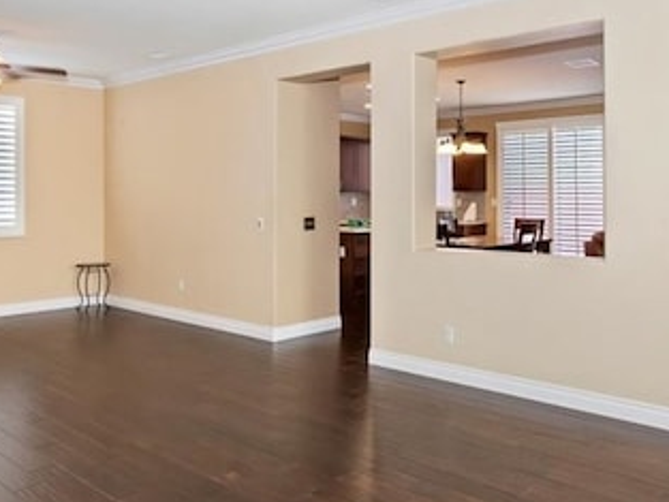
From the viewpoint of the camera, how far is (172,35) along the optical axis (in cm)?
594

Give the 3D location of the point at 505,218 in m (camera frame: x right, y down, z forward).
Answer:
(2.65, -0.50, 9.90)

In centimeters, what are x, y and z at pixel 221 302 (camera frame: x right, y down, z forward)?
(-109, 49, 693)

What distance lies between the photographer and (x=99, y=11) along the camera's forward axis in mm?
5216

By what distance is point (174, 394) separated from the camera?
4.81 meters

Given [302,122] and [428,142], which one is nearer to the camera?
[428,142]

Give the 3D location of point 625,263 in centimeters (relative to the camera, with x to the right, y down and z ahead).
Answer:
(175, 8, 378)

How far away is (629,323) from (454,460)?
1355 millimetres

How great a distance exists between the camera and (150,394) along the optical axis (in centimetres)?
483

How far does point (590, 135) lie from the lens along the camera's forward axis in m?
8.63

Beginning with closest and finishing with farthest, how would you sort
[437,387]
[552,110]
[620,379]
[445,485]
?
[445,485], [620,379], [437,387], [552,110]

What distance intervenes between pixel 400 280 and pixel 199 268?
108 inches

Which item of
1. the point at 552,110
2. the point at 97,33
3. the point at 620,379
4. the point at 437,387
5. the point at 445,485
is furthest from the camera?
the point at 552,110

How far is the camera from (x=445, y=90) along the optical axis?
8179mm

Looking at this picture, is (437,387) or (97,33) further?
(97,33)

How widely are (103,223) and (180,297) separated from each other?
185 centimetres

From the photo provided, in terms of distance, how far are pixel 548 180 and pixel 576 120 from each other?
96 cm

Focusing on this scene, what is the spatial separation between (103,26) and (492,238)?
645 cm

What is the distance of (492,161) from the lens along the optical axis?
9970 mm

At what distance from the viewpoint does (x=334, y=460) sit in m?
3.54

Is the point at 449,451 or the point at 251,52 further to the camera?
the point at 251,52

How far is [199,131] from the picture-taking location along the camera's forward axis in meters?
7.01

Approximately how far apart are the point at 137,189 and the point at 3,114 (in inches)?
63.0
